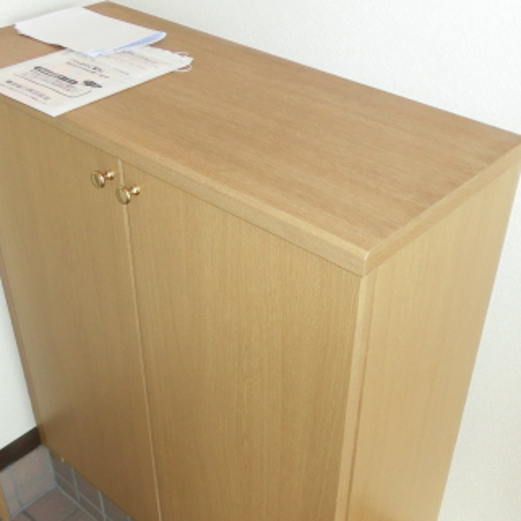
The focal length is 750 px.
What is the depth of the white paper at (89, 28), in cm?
129.0
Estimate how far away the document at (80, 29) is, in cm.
129.0
